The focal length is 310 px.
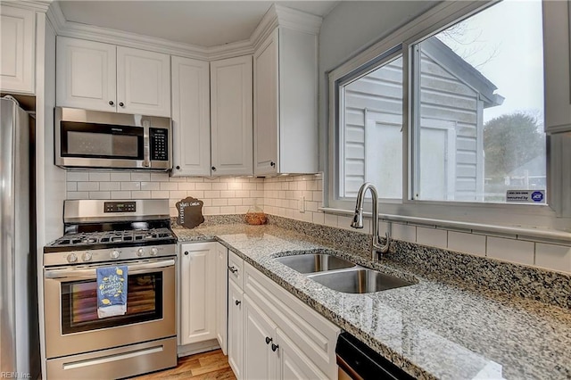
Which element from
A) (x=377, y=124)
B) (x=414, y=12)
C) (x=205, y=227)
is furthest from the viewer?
(x=205, y=227)

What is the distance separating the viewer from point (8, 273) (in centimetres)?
169

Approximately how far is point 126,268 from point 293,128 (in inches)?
58.0

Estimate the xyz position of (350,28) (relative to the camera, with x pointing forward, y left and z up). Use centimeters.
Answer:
(192, -40, 101)

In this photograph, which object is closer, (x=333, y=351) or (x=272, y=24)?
(x=333, y=351)

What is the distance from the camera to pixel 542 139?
3.45 feet

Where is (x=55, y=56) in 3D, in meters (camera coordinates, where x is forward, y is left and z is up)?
(2.22, 1.66, 0.97)

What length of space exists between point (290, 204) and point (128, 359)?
161cm

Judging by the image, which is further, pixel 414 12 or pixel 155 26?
pixel 155 26

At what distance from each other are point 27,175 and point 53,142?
0.40 meters

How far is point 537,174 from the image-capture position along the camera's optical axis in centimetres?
107

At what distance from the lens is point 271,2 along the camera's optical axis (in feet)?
6.68

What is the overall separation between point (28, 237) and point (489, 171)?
2.49m

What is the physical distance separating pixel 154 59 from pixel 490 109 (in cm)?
243

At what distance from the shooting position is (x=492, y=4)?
3.91 feet

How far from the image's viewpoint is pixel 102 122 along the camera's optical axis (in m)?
2.31

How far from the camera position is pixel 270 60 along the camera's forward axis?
224 centimetres

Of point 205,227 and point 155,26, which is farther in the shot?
point 205,227

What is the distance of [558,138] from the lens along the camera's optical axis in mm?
988

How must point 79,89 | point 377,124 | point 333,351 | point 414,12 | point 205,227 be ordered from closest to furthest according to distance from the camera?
point 333,351
point 414,12
point 377,124
point 79,89
point 205,227

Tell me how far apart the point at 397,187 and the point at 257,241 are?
0.98 meters

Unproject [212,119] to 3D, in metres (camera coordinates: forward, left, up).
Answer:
(2.70, 0.64, 0.61)

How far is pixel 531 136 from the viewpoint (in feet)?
3.59
